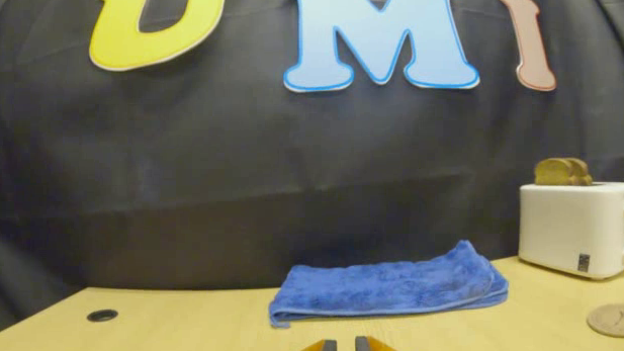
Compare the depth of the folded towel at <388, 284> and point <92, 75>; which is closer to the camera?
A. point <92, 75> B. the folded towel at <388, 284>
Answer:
B.
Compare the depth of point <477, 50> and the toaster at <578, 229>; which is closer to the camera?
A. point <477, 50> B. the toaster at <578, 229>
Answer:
B.
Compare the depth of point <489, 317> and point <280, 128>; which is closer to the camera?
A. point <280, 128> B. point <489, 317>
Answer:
B.
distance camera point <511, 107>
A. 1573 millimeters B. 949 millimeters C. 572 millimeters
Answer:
C.
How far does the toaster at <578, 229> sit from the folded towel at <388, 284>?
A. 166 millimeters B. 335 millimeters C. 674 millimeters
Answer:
B.
